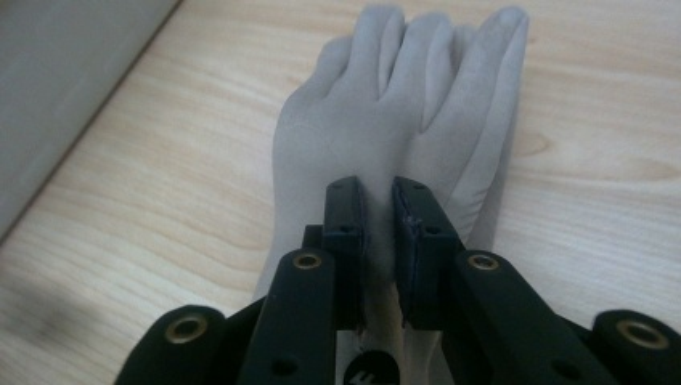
Operator: At what distance from the camera does point (x=236, y=191) appear? (in mm) Format: JSON
Robot: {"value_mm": 177}
Operator: At what distance from the camera does point (x=559, y=24) appear? (in mm) Format: JSON
Robot: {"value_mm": 189}
Operator: At what distance from the camera does point (x=657, y=207) appear? (in mm) Format: JSON
Robot: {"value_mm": 144}
Operator: At what distance from the camera does point (x=501, y=21) appear? (in mm) Format: JSON
Robot: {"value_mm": 146}
Operator: At what distance from the camera does point (x=532, y=92) appear? (in mm) Format: JSON
Robot: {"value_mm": 175}
Operator: At what distance from the camera does point (x=620, y=24) appear? (in mm) Format: JSON
Robot: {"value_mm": 183}
Operator: How far off is point (x=105, y=48) from whoever took this picture? (in mm) Format: JSON
Robot: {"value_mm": 201}
